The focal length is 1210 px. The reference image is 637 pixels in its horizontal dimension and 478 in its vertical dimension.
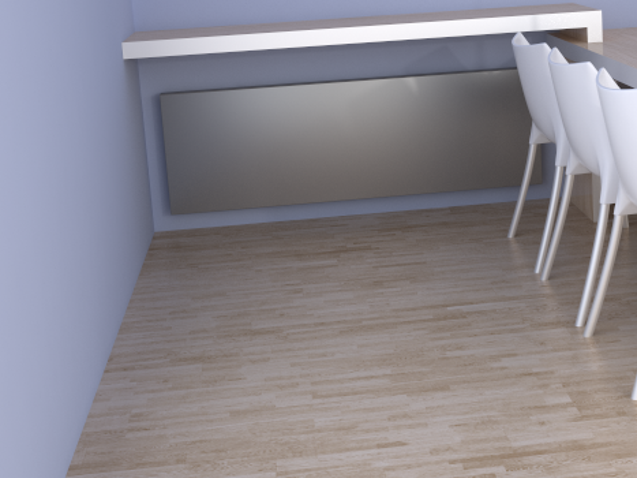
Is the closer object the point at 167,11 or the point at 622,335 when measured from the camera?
the point at 622,335

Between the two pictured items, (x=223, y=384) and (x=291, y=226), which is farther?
(x=291, y=226)

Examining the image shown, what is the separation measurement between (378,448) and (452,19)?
214 cm

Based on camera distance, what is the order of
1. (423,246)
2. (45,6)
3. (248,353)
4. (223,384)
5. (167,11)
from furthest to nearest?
1. (167,11)
2. (423,246)
3. (248,353)
4. (223,384)
5. (45,6)

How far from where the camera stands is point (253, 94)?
4.96 meters

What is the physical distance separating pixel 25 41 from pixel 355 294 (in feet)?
5.46

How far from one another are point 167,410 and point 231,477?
474mm

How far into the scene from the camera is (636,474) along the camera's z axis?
2679mm

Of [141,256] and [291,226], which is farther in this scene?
[291,226]

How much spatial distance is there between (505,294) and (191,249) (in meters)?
1.42

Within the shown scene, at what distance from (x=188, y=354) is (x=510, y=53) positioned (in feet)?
6.97

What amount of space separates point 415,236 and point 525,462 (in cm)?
204

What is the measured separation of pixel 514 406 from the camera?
10.2 ft

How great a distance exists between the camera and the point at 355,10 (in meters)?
4.97

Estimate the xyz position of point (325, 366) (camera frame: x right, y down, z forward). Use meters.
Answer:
(0.02, 0.36, 3.49)

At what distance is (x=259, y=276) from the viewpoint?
441cm

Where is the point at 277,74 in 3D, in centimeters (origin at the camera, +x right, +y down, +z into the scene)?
(-17, -68, 502)

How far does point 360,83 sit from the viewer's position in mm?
4964

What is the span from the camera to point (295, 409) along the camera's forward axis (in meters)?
3.21

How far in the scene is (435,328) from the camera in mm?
3713

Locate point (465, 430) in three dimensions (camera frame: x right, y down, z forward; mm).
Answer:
(361, 466, 2983)

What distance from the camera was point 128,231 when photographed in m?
4.36

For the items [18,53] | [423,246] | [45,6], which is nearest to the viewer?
[18,53]
